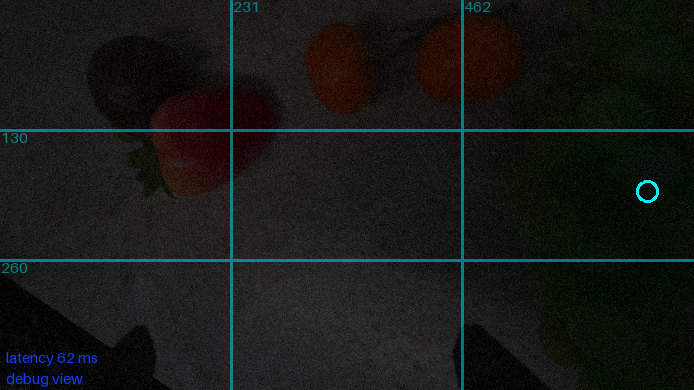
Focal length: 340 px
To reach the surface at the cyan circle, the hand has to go right.
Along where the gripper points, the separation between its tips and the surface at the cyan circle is 2.5 centimetres.
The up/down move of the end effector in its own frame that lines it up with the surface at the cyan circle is 3.0 centimetres up.
